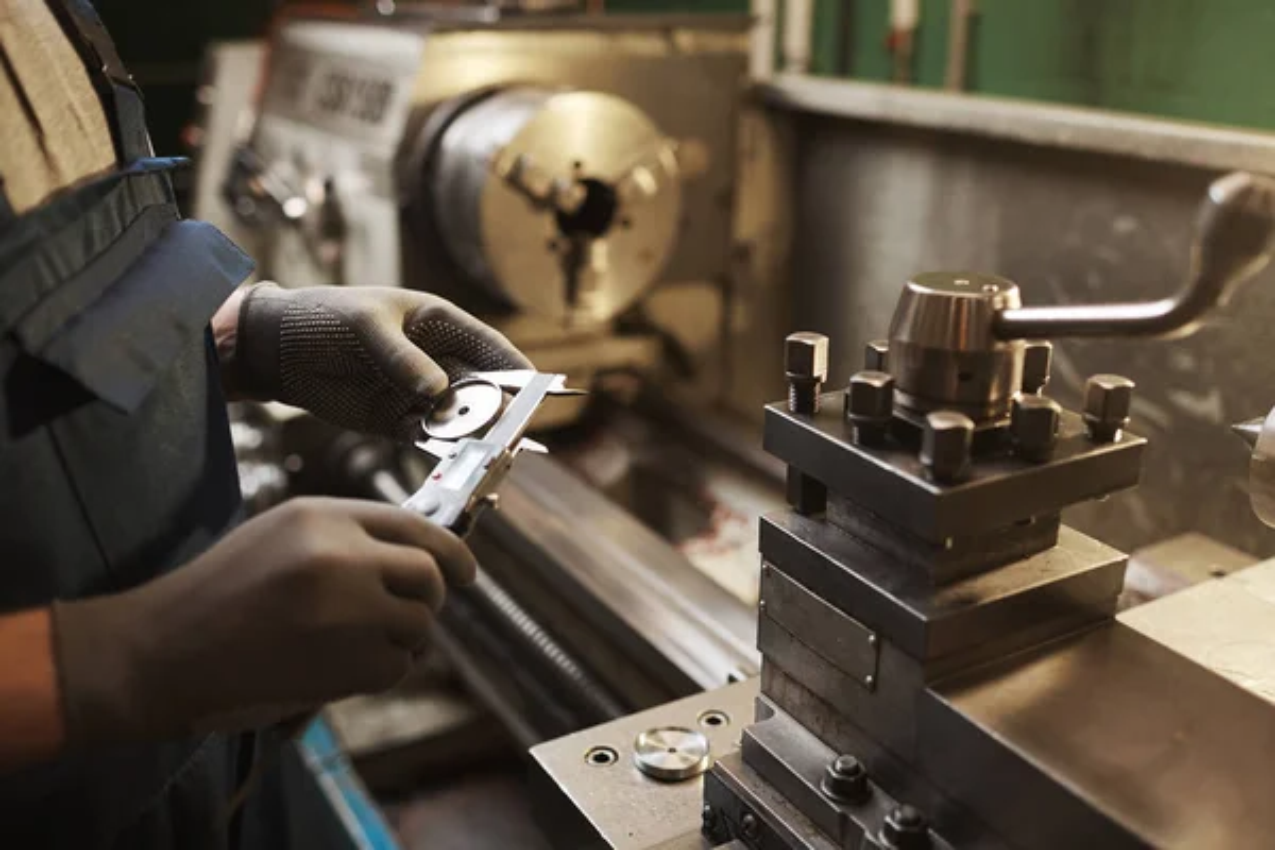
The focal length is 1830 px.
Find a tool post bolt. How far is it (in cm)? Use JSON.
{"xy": [806, 370], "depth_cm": 90.8}
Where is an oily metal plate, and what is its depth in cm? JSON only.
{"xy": [670, 753], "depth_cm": 100.6}
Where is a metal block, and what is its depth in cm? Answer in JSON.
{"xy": [963, 500], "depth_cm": 82.9}
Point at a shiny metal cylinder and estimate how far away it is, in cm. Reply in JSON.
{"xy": [555, 200], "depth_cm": 163.8}
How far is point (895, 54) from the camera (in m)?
1.878
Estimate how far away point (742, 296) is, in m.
2.037
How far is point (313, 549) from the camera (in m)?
0.855
